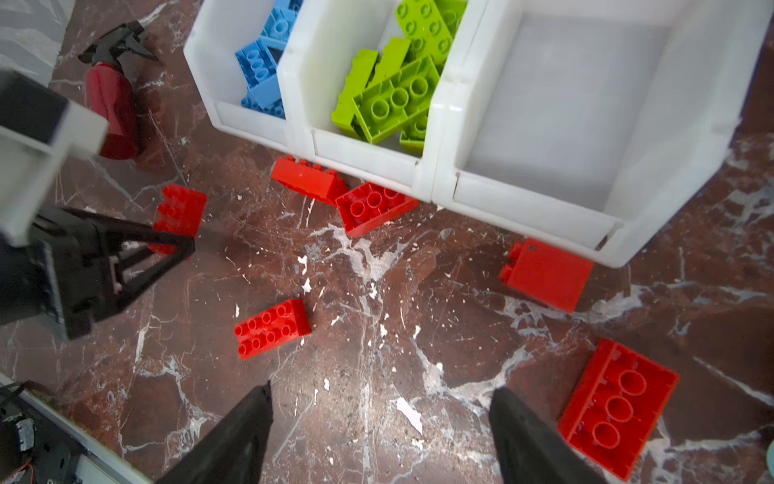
Prompt: Would packing the loose red bricks at (x=272, y=329) away shrink the tally of items right of the gripper in the camera's view?
(A) no
(B) yes
Response: (A) no

Prompt: If a level laser beam moves downward across the image from its top, which of the blue bricks at (x=262, y=70) or the loose red bricks at (x=272, y=329) does it cross first?
(A) the blue bricks
(B) the loose red bricks
Response: (A) the blue bricks

Prompt: Turned upside down by a half turn, would the image show the blue bricks at (x=262, y=70) in its right half?
(A) yes
(B) no
Response: (A) yes

Prompt: If a banner gradually covered the image from the bottom up, which of the loose red bricks at (x=272, y=329) or the green bricks at (x=393, y=96) would be hidden first?
(A) the green bricks
(B) the loose red bricks
Response: (B) the loose red bricks

